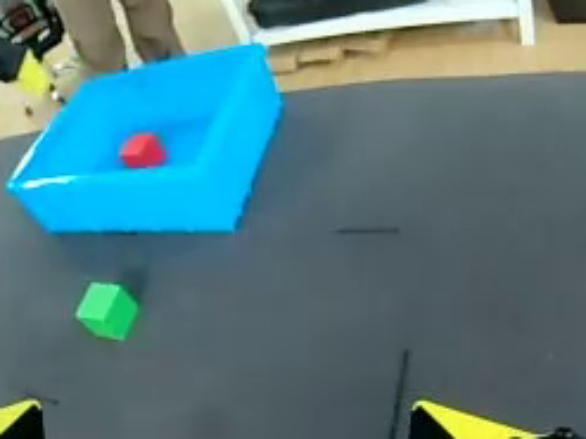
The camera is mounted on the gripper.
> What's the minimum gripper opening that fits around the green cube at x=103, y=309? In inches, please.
About 1.8 inches.
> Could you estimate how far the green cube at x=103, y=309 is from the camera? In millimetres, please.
About 352 millimetres.
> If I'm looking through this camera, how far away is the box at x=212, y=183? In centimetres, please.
About 36.2 centimetres.
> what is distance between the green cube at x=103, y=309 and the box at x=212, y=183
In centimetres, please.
About 12.1 centimetres.
